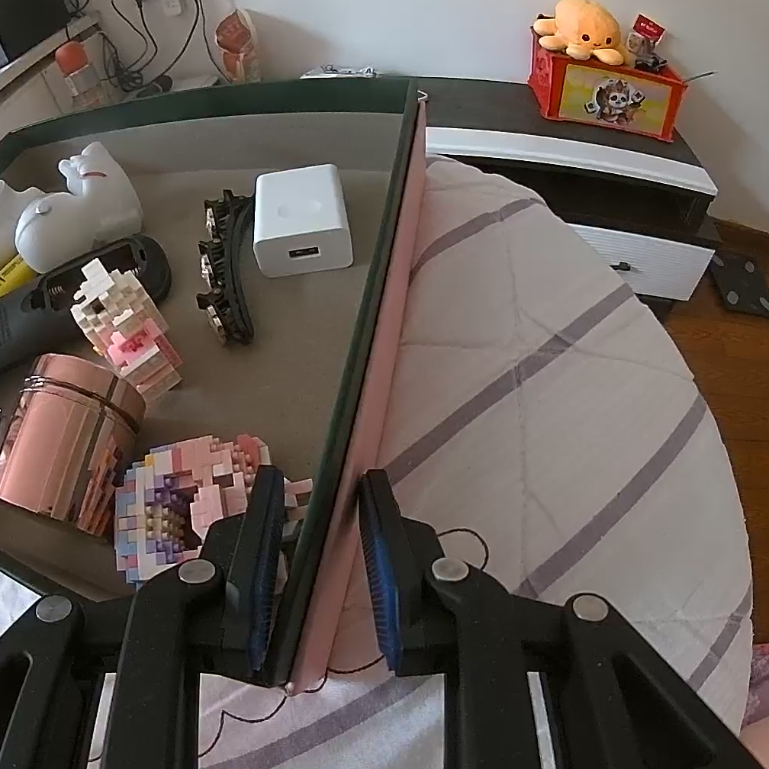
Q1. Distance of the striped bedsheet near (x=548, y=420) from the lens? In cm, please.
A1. 14.5

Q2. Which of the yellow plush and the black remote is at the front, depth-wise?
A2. black remote

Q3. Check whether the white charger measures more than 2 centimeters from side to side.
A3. yes

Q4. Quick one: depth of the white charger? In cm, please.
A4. 18.2

